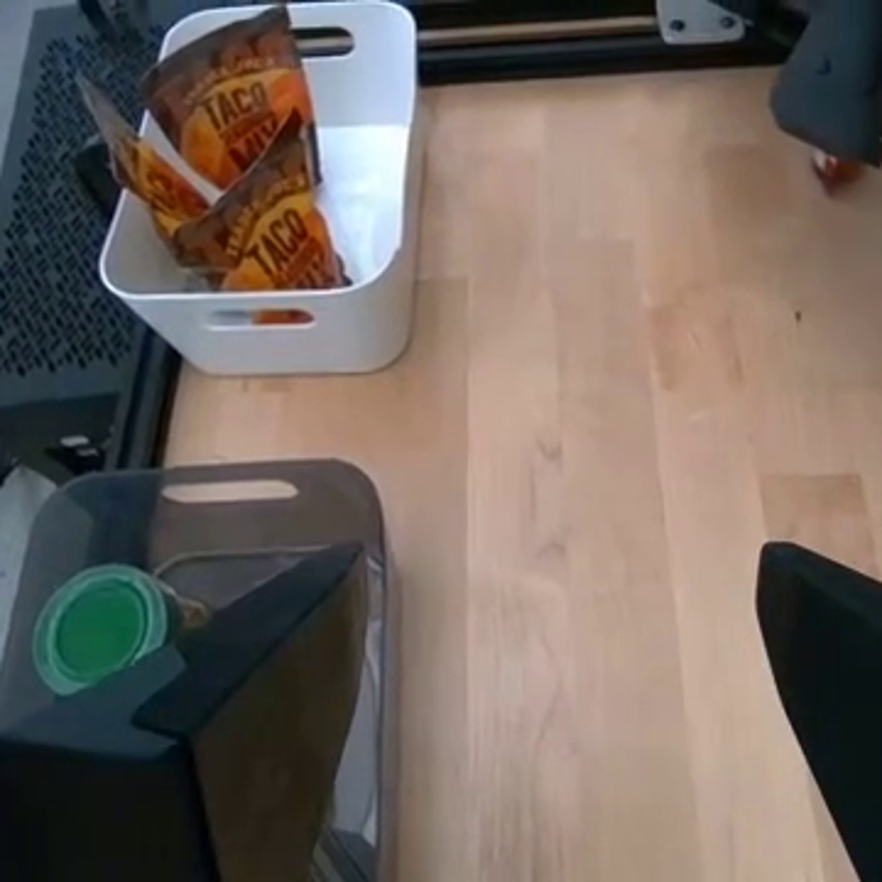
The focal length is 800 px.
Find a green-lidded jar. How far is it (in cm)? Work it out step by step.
Pixel: (104, 623)
Endpoints: (32, 660), (166, 583)
Span in the image = √((166 − 32)² + (660 − 583)²) = 155 px
True span ≈ 4.7 cm
Distance from the camera = focal length × true span ÷ span in the image = 800 × 4.7 ÷ 155 = 24.3 cm
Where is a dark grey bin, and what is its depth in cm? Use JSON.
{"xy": [233, 501], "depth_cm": 33.5}
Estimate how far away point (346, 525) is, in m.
0.346
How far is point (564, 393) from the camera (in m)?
0.409
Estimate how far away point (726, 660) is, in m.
0.346
